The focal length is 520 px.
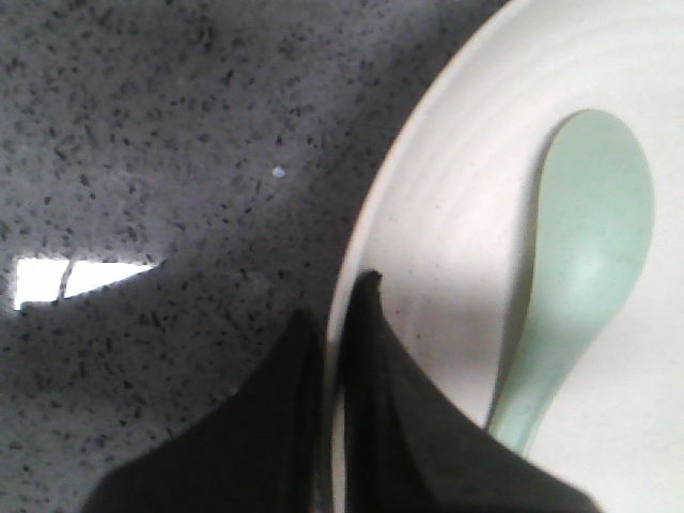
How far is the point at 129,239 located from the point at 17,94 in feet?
0.135

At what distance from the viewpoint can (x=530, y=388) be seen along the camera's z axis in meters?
0.159

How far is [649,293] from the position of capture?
0.546 ft

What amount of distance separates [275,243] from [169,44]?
55 millimetres

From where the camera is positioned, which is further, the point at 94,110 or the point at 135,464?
the point at 94,110

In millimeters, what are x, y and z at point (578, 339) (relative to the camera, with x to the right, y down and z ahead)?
(71, 32, 158)

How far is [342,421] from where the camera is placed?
0.117m

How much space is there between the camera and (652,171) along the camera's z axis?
0.526ft

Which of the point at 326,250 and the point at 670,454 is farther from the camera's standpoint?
the point at 670,454

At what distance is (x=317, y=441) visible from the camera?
11.2 centimetres

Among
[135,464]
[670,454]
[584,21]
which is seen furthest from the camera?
[670,454]

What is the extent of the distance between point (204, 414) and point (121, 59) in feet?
0.298

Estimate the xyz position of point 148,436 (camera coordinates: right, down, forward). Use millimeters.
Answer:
(-50, 52, 135)

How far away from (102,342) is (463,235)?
0.099m

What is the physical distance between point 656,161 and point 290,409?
14.0cm

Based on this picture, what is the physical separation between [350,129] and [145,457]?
0.097m

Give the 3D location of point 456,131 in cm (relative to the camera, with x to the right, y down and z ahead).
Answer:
(3.0, -2.7, 14.0)

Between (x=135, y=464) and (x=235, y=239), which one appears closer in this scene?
(x=135, y=464)

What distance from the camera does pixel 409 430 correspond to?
7.3 cm

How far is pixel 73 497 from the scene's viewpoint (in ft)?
0.432

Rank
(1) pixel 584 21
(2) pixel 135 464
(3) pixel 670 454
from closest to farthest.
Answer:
(2) pixel 135 464, (1) pixel 584 21, (3) pixel 670 454

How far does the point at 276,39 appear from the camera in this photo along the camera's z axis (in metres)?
0.133

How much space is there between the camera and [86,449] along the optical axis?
13.1cm
